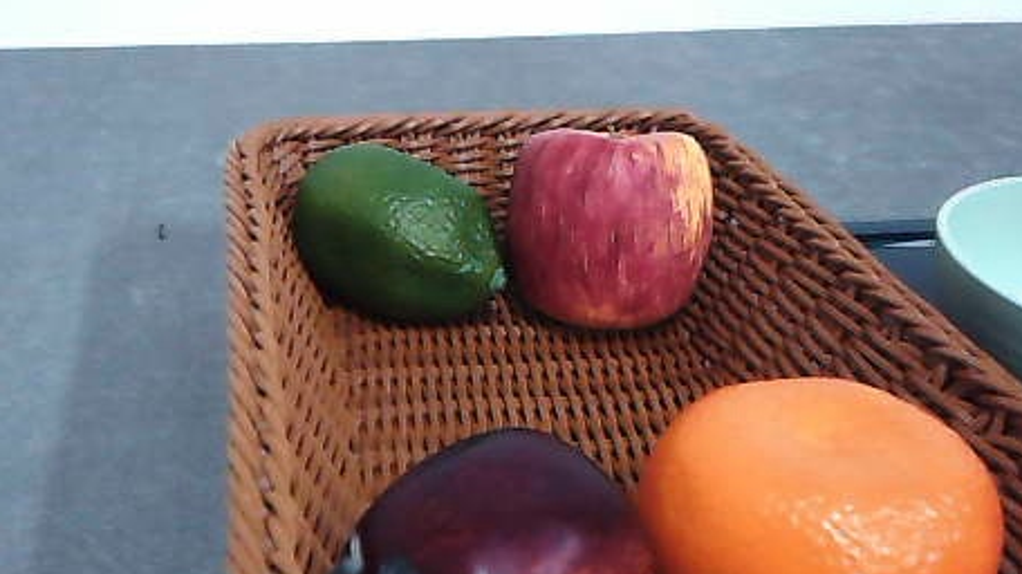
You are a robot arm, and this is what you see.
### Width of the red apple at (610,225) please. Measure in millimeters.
68 millimeters

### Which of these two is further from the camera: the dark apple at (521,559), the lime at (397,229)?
The lime

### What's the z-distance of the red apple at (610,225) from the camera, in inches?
13.0 inches

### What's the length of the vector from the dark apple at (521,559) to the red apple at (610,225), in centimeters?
16.4 centimeters

